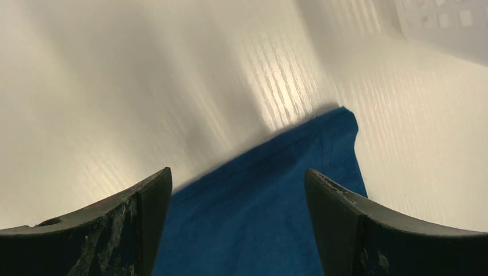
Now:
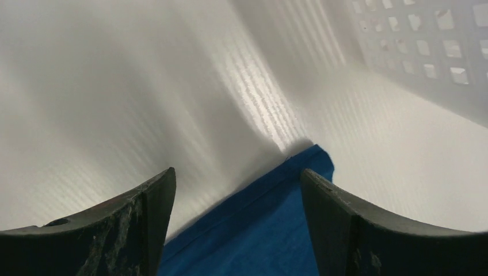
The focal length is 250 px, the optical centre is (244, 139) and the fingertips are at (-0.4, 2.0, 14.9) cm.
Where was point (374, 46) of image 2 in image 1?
[411, 8]
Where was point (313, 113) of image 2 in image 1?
[342, 77]
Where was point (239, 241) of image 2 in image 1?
[256, 192]
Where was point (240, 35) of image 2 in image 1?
out of view
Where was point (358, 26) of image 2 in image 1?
out of view
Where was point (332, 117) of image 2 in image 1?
[360, 81]
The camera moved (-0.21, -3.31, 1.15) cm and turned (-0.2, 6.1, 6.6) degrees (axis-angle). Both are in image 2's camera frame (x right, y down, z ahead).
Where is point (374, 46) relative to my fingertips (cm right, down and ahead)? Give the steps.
Same point in image 1: (411, 8)
Lens distortion: small
Without the rotation = (411, 8) rotated by (0.2, -6.1, -6.6) degrees = (360, -1)
Disparity in y = -1 - 46 = -47 px
Pixels from centre = -1 - 139 = -140 px
Depth = (focal length * move down - pixels from centre * move ahead) / disparity = (250 * (-3.31) - (-140) * 1.15) / (-47) = (-827.5 - (-161)) / (-47) = -666.5 / (-47) = 14.2 cm
Right of the camera ≈ 7.5 cm
Down from the camera ≈ -5.4 cm
Offset = (right, down, depth) - fingertips = (7.5, -5.4, 14.2) - (-0.4, 2.0, 14.9) = (7.9, -7.4, -0.7) cm
Is that point where the fingertips would close? no
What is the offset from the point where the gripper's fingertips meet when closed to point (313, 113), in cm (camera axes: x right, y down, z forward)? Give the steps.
Same point in image 1: (342, 77)
Lens distortion: small
Without the rotation = (342, 77) rotated by (0.2, -6.1, -6.6) degrees = (305, 69)
Disparity in y = 69 - 113 = -44 px
Pixels from centre = 69 - 139 = -70 px
Depth = (focal length * move down - pixels from centre * move ahead) / disparity = (250 * (-3.31) - (-70) * 1.15) / (-44) = (-827.5 - (-80.5)) / (-44) = -747 / (-44) = 17.0 cm
Right of the camera = (x - centre x) * depth / focal length = (313 - 244) * 17.0 / 250 = 4.7 cm
Down from the camera = (y - centre y) * depth / focal length = (113 - 139) * 17.0 / 250 = -1.8 cm
Offset = (right, down, depth) - fingertips = (4.7, -1.8, 17.0) - (-0.4, 2.0, 14.9) = (5.1, -3.8, 2.1) cm
Is that point where the fingertips would close? no
